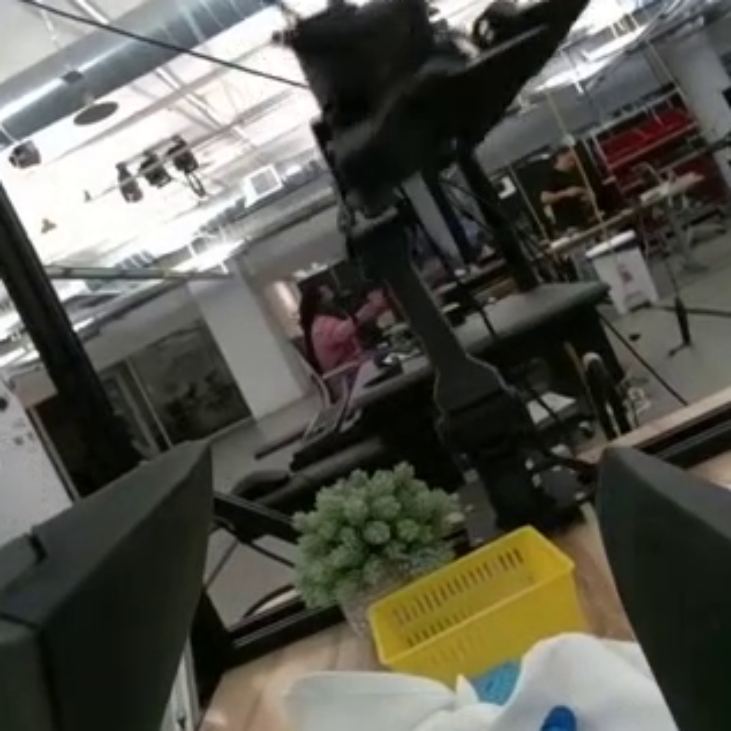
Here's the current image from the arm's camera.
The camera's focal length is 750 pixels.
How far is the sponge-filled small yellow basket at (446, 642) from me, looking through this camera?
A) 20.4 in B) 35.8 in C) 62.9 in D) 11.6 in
A
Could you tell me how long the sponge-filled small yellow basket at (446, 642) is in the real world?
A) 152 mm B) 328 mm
A
